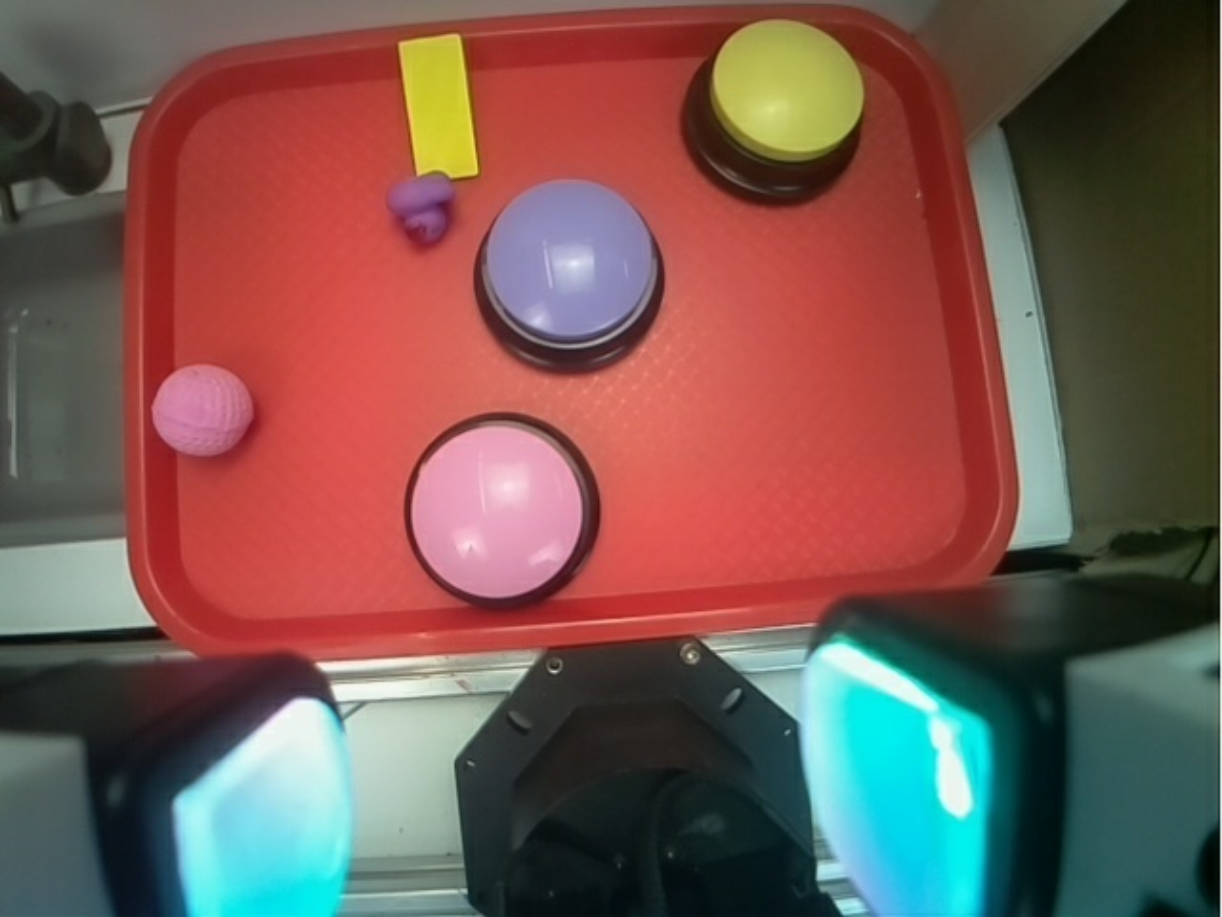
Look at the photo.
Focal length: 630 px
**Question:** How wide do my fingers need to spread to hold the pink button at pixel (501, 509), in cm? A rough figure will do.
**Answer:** 8 cm.

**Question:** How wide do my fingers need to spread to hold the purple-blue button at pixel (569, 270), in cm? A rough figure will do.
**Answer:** 8 cm.

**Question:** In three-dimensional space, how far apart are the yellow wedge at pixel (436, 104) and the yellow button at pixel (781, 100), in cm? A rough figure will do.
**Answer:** 16 cm.

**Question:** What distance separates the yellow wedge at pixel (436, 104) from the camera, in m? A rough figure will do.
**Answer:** 0.30 m.

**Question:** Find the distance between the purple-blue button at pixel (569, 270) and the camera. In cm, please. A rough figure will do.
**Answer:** 27 cm.

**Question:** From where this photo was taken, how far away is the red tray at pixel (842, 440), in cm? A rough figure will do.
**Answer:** 30 cm.

